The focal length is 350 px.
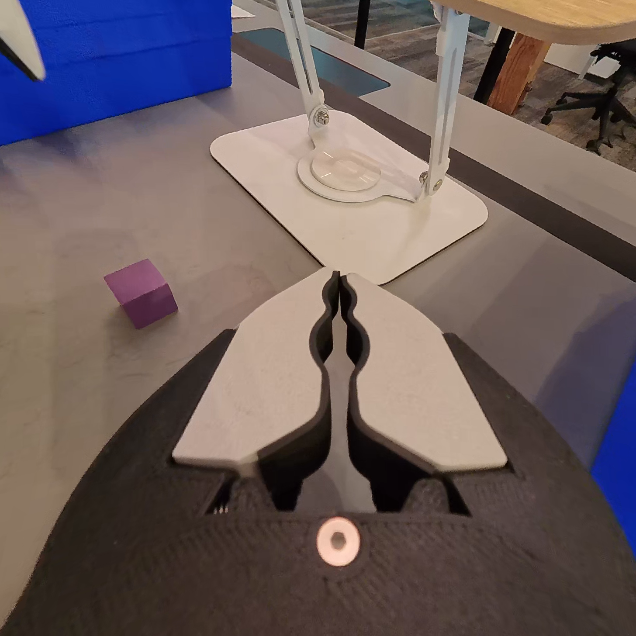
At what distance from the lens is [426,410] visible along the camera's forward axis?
0.07m

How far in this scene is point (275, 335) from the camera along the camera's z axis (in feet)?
0.31

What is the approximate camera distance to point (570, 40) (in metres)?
0.12

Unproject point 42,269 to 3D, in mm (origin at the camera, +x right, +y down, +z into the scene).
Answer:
(-173, -32, 233)

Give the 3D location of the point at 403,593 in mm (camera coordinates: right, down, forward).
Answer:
(11, 35, 47)

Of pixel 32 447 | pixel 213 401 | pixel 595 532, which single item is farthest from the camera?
pixel 32 447

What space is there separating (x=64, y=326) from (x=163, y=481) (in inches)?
7.38

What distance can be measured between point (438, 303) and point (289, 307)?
6.22 inches

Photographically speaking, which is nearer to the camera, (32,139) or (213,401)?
(213,401)

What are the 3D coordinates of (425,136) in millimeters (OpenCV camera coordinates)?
(121, -201, 370)

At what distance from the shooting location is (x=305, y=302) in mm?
108

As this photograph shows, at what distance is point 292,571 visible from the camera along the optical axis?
5.0cm

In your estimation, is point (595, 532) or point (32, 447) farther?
point (32, 447)

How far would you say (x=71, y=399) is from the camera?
18.6 centimetres

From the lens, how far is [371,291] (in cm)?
11.3

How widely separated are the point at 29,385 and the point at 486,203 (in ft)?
1.15

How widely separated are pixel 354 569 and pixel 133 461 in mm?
43

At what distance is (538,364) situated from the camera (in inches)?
8.33

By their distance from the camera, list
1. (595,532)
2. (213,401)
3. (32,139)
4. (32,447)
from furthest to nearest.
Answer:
(32,139) > (32,447) > (213,401) > (595,532)

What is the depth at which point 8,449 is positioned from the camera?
6.78 inches

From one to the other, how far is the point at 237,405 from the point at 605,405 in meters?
0.22

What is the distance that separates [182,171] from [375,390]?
29.6cm
